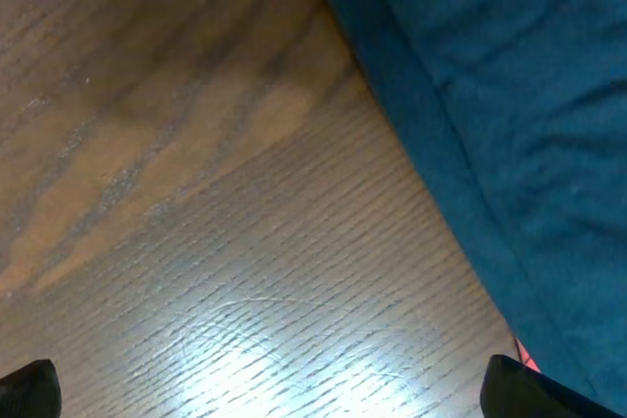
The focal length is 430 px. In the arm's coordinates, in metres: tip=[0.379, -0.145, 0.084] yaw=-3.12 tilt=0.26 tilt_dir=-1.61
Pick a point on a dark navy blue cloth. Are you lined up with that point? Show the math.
Dark navy blue cloth: at (533, 90)
Going straight down, the gripper lands at: (264, 281)
Error right in the picture ≈ 0.101 m
Error up in the picture ≈ 0.078 m
Picture right, in the arm's axes = (cos(yaw), sin(yaw)) = (cos(-3.12), sin(-3.12)) = (-1.000, -0.022)
Picture up, in the arm's axes = (-sin(yaw), cos(yaw)) = (0.022, -1.000)
Move = error right * picture right + error up * picture up = 0.101 * (-1.000, -0.022) + 0.078 * (0.022, -1.000) = (-0.099, -0.080) m
Target = tip + move = (0.379, -0.145) + (-0.099, -0.080) = (0.280, -0.225) m
Distance to move = sqrt((-0.099)^2 + (-0.080)^2) = 0.127 m
Lined up (within 0.02 m)? 0.127 >= 0.02, so no
